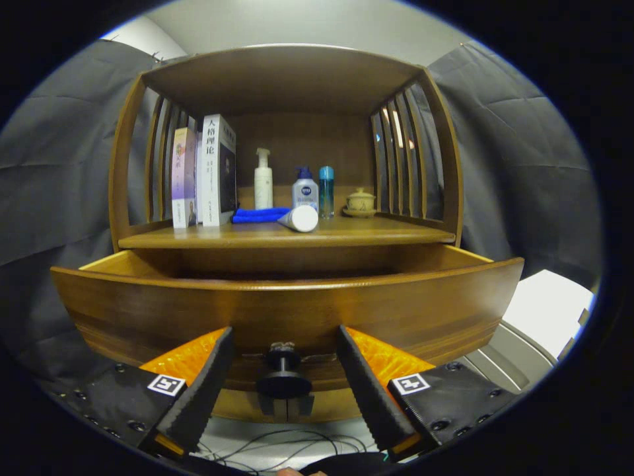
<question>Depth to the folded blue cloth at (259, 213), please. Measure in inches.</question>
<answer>17.0</answer>
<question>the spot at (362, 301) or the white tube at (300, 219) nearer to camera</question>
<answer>spot at (362, 301)</answer>
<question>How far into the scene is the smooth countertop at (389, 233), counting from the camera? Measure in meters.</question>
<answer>0.298</answer>
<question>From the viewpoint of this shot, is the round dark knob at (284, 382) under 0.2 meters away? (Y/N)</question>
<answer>Y</answer>
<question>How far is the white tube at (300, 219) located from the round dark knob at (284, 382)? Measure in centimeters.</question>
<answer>22.6</answer>
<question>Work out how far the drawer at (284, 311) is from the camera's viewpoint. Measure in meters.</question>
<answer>0.137</answer>
